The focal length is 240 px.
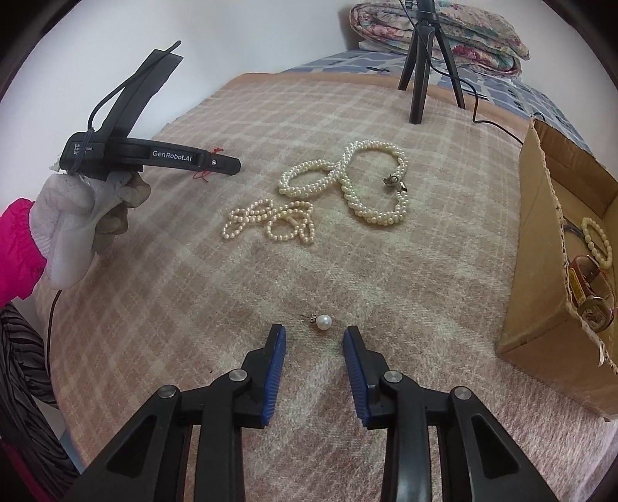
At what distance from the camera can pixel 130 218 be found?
222mm

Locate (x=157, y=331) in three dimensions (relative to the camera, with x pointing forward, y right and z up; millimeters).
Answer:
(143, -111, -46)

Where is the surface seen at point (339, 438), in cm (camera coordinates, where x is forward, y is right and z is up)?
(9.5, 1.4, -8.4)

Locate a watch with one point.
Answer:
(591,297)

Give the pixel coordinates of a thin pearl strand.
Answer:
[270, 222]

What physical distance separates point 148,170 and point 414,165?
355 mm

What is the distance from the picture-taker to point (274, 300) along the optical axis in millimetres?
139

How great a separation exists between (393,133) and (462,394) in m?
0.25

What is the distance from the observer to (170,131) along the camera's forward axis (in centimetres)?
34.9

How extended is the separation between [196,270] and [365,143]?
0.18 metres

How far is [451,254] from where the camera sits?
0.13m

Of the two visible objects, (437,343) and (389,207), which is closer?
(437,343)

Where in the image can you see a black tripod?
(421, 77)

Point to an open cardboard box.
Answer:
[541, 250]

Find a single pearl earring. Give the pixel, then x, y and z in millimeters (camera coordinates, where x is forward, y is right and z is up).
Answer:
(323, 321), at (126, 7, -28)

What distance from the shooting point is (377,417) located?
0.200 ft

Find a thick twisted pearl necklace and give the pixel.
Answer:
(348, 182)

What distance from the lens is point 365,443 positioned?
9.2 cm

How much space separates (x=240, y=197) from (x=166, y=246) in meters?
0.08

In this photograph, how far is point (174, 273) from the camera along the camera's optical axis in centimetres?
16.6

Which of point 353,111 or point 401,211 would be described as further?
point 353,111

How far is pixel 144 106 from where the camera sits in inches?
4.50

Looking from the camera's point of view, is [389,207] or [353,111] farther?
[353,111]
